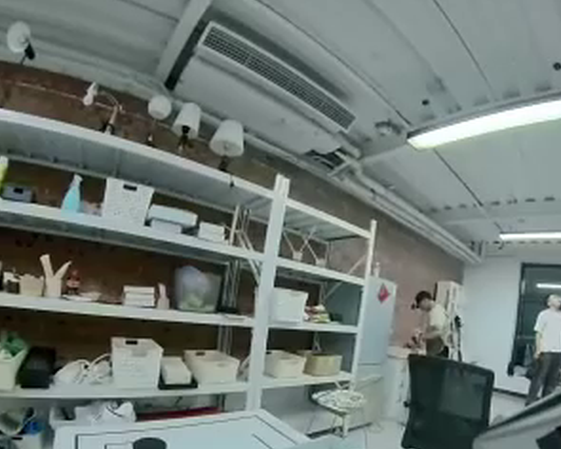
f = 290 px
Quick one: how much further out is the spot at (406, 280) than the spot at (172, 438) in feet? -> 10.6 ft
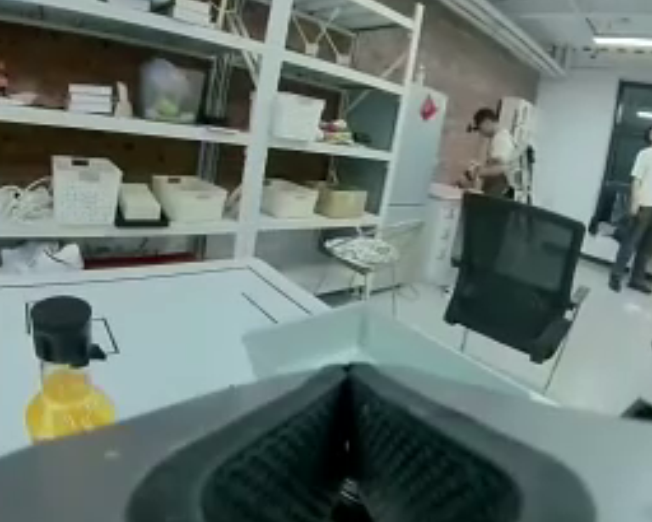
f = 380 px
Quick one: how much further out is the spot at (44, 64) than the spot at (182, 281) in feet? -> 2.6 ft
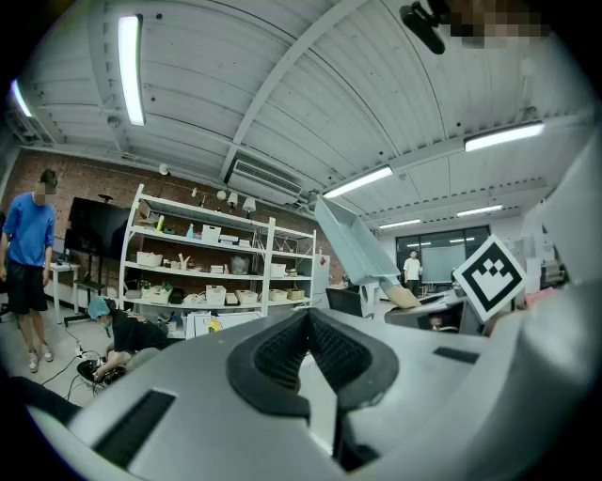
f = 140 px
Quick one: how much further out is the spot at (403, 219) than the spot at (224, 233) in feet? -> 5.9 ft
